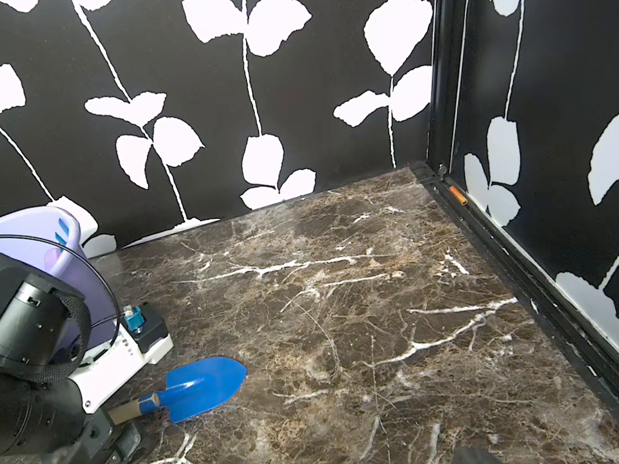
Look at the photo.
Q1. How far from the camera would you say the surface at (x=251, y=305) is (centimetres)? Round it.
A1. 50

Q2. How far from the camera would you say the surface at (x=404, y=360) is (centimetres)? Round it.
A2. 41

Q3. How far from the camera would you say the surface at (x=358, y=97) is (centimetres)? Round it.
A3. 63

Q4. How far from the camera would you say the surface at (x=507, y=434) is (centimetres)? Round it.
A4. 35

